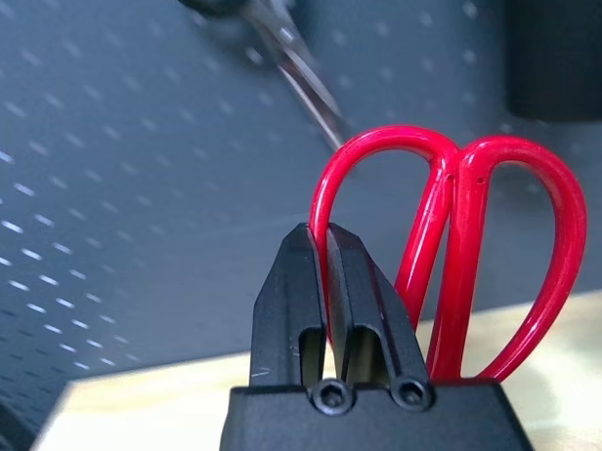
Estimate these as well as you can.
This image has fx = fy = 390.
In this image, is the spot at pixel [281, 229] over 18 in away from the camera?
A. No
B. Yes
A. No
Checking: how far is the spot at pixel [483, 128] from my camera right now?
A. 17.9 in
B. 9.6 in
B. 9.6 in
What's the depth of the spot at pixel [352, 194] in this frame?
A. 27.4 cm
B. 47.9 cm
A. 27.4 cm
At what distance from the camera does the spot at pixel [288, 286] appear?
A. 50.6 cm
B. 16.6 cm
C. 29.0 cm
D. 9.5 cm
D. 9.5 cm
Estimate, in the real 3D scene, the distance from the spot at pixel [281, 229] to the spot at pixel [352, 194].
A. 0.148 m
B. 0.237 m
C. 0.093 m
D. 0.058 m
D. 0.058 m
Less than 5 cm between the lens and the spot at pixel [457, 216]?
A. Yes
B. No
B. No
